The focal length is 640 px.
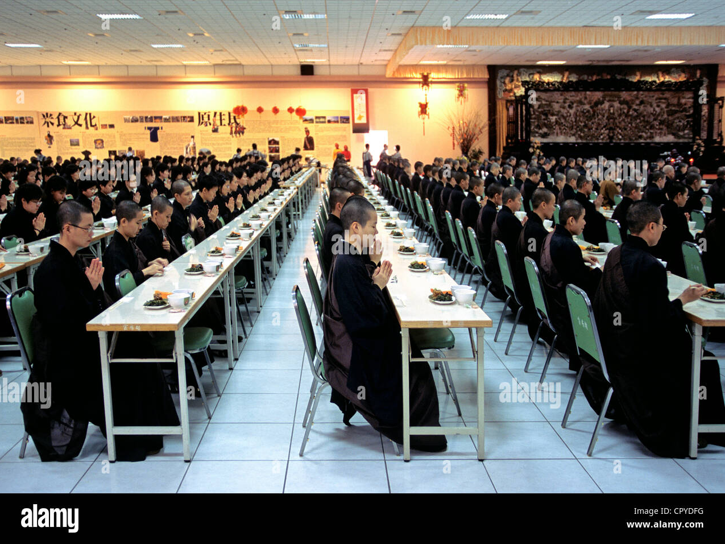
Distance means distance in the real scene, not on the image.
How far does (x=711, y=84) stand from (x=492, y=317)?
787 inches

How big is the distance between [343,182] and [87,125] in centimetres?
1774

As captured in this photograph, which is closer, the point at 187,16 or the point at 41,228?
the point at 41,228

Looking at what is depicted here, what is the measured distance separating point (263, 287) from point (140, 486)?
4.70m

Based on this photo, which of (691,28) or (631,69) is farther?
(631,69)

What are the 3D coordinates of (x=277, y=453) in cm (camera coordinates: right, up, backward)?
(-48, -102, -361)

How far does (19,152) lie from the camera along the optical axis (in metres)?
21.7

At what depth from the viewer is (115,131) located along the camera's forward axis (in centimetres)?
2186

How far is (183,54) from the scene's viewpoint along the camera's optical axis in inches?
718

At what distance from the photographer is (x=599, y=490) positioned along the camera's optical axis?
10.4ft

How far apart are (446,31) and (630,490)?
1325 cm

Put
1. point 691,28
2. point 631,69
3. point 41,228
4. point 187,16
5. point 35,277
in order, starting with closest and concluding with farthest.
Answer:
1. point 35,277
2. point 41,228
3. point 187,16
4. point 691,28
5. point 631,69

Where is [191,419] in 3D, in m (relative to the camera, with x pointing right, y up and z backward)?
(-1.09, -0.94, -4.11)

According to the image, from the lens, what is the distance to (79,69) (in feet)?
69.7

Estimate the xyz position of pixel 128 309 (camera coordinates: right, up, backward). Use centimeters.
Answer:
(-132, -21, -362)

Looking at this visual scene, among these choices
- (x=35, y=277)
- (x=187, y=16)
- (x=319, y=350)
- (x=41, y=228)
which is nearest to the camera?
(x=35, y=277)

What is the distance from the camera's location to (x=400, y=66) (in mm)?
20438

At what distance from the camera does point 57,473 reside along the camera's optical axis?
3.42 meters

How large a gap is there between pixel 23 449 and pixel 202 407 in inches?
42.9

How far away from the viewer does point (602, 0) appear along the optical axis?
11.7 meters

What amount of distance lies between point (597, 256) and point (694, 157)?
18612mm

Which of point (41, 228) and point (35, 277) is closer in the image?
point (35, 277)

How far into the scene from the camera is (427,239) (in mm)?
10391
